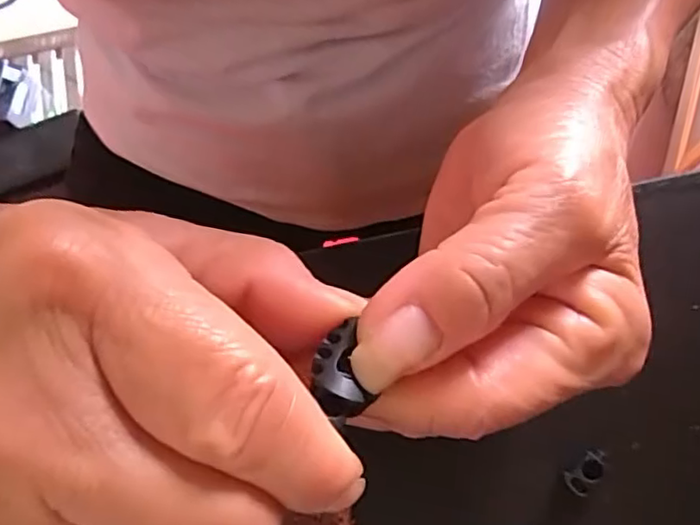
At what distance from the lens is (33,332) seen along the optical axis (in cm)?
9.9

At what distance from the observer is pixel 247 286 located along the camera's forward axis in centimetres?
14.0

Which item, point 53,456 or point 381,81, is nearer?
point 53,456

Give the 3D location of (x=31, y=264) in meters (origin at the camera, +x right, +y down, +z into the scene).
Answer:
(-0.050, 0.000, 0.099)

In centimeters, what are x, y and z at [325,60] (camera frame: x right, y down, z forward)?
(-1.1, -9.8, 29.5)

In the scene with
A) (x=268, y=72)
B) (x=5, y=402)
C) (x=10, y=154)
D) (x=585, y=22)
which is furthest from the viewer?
(x=10, y=154)

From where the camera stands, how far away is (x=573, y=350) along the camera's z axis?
14.3cm

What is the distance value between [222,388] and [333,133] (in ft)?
0.75

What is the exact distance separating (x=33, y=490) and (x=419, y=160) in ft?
0.91

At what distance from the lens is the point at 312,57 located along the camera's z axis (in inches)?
11.54

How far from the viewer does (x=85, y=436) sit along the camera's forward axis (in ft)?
0.34

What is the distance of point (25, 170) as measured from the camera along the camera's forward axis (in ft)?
2.25

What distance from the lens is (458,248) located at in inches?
5.35

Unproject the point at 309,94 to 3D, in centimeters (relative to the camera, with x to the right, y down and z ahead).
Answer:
(-2.0, -8.3, 30.0)

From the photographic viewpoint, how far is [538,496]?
0.653 feet

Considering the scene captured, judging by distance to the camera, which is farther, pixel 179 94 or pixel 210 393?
pixel 179 94

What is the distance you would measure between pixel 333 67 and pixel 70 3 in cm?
15.5

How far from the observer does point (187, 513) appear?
0.11 meters

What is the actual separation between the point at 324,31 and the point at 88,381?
0.733 ft

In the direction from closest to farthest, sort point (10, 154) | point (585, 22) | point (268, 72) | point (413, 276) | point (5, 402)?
1. point (5, 402)
2. point (413, 276)
3. point (585, 22)
4. point (268, 72)
5. point (10, 154)

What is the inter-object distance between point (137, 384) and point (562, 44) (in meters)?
0.17

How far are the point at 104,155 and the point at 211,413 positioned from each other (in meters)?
0.38
